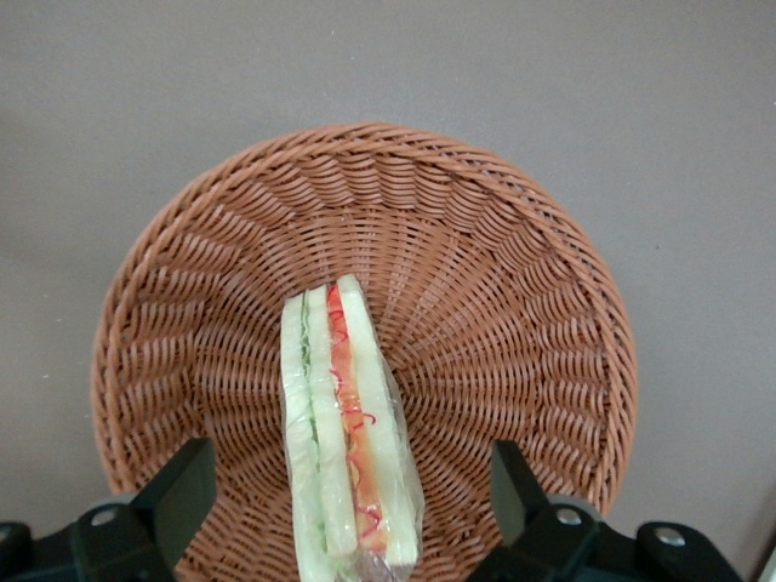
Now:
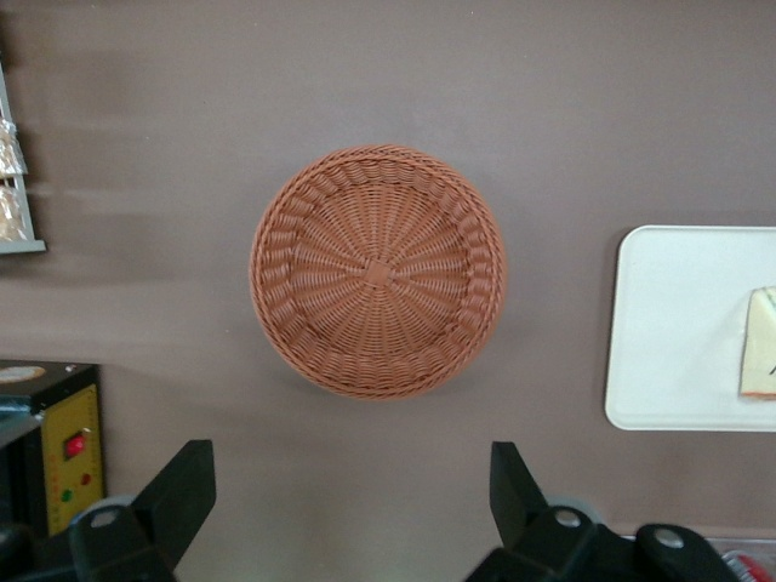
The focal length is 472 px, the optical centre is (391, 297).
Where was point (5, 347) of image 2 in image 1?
out of view
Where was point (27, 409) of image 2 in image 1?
out of view
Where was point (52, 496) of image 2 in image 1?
out of view
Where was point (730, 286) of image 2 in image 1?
out of view
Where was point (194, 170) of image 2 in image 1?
[96, 58]
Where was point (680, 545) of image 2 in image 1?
on the gripper
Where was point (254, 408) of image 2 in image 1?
[37, 536]
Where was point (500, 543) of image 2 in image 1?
on the gripper
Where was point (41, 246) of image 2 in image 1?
out of view
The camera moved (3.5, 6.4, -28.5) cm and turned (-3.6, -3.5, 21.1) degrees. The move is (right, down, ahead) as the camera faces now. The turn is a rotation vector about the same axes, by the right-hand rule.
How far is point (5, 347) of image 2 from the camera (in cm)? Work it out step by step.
In image 1: out of view, so can't triangulate
Depth by eye ≈ 61.0 cm
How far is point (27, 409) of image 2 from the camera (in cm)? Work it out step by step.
In image 1: out of view, so can't triangulate
Depth by eye ≈ 49.7 cm
